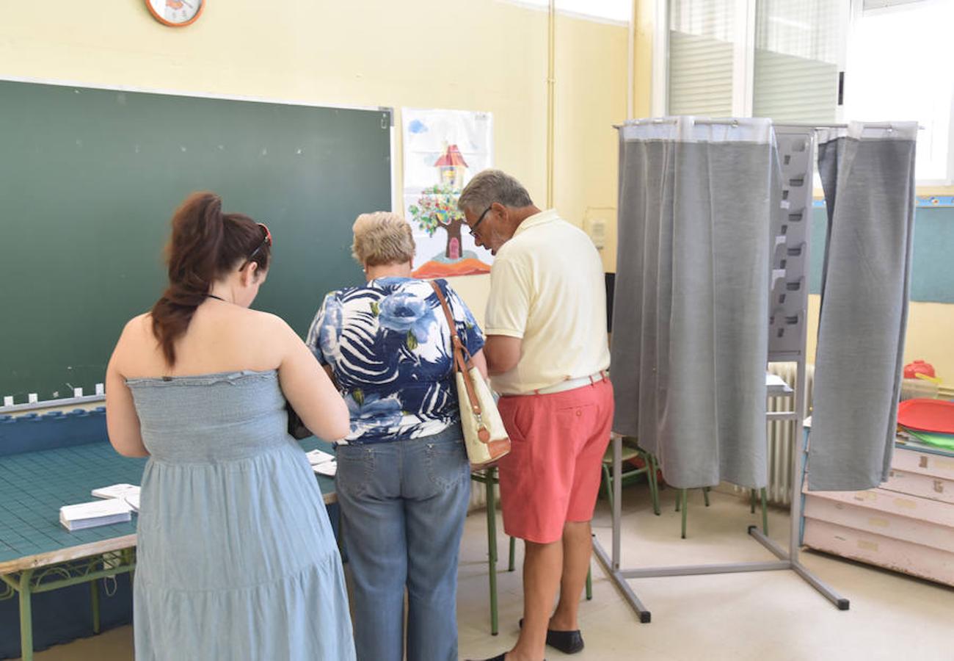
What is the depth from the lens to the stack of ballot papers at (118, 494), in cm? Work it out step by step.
Opposite edges: (91, 490), (139, 508)
True span across the line of sight ≈ 13.6 cm
Span in pixels = √((139 − 91)² + (508 − 490)²) = 51 px
Focal length ≈ 890 px
Depth = focal length × true span ÷ span in pixels = 890 × 13.6 ÷ 51 = 237.3 cm
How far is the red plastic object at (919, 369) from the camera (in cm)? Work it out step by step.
Opposite edges: (903, 370), (935, 370)
True span across the line of sight ≈ 13.4 cm
Span in pixels = 935 − 903 = 32 px
Depth = focal length × true span ÷ span in pixels = 890 × 13.4 ÷ 32 = 372.7 cm
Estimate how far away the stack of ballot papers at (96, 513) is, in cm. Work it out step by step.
Opposite edges: (59, 520), (132, 508)
True span across the line of sight ≈ 18.3 cm
Span in pixels = √((132 − 59)² + (520 − 508)²) = 74 px
Depth = focal length × true span ÷ span in pixels = 890 × 18.3 ÷ 74 = 220.1 cm
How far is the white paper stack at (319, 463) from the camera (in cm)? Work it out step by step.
Opposite edges: (309, 462), (336, 462)
True span across the line of sight ≈ 8.4 cm
Span in pixels = 336 − 309 = 27 px
Depth = focal length × true span ÷ span in pixels = 890 × 8.4 ÷ 27 = 276.9 cm
